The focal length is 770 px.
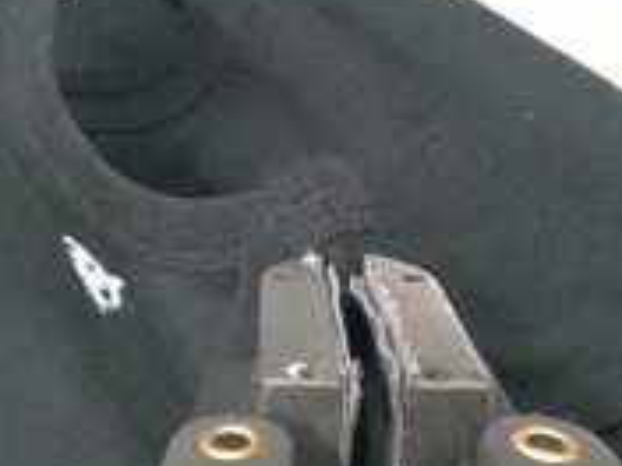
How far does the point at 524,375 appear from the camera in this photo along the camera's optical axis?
0.659 ft

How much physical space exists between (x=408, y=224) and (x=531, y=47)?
0.082 meters

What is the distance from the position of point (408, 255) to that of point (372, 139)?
45mm

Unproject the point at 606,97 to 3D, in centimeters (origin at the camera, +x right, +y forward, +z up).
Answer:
(9.0, 24.3, 4.2)

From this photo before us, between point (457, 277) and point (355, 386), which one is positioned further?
point (457, 277)

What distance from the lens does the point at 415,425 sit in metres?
0.075

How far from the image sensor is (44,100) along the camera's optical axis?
0.632ft

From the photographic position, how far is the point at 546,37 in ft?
0.917

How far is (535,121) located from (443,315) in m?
0.167

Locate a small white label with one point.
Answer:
[90,273]

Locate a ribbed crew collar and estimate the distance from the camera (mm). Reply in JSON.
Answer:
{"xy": [44, 132], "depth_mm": 195}

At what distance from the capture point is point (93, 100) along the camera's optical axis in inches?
11.44

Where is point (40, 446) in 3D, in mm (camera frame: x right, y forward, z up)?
(-77, 213, -61)

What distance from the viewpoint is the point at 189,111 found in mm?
279

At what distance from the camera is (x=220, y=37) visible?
28.5cm

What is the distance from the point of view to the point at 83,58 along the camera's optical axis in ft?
1.011

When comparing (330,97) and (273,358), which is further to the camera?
(330,97)

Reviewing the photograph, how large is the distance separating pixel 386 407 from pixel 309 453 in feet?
0.040

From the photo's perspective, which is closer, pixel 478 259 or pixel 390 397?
pixel 390 397
